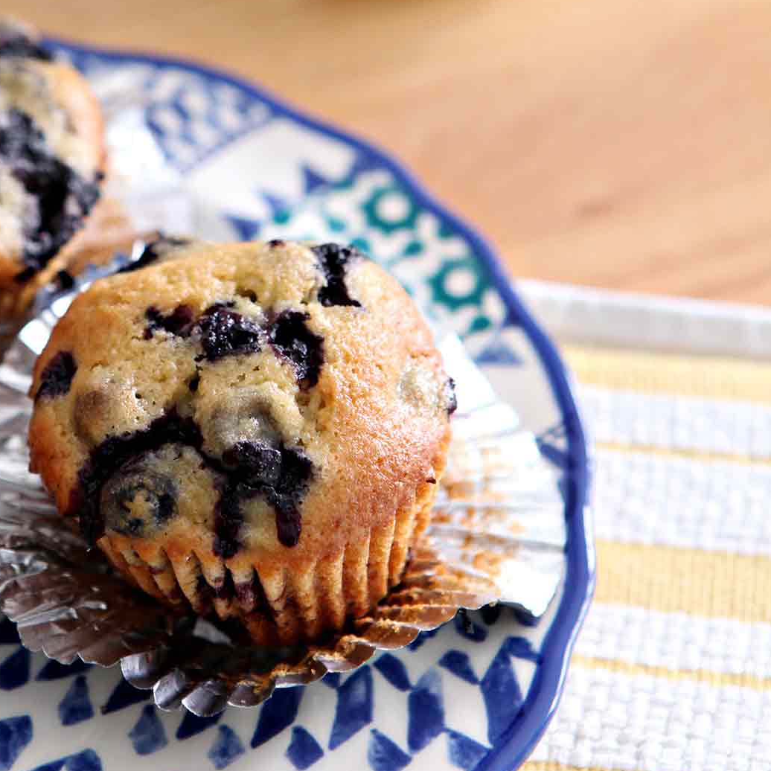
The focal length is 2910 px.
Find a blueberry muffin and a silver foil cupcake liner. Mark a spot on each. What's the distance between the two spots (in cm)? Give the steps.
Blueberry muffin: at (247, 430), depth: about 44.8 cm
Silver foil cupcake liner: at (198, 656), depth: about 46.2 cm
Difference in the image plane: about 3.9 cm
Depth difference = 46.2 - 44.8 = 1.4 cm
Distance = sqrt(difference in the image plane^2 + depth difference^2) = sqrt(3.9^2 + 1.4^2) = 4.1 cm
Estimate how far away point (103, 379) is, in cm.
45.7
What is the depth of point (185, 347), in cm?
45.7
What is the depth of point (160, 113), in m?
0.547
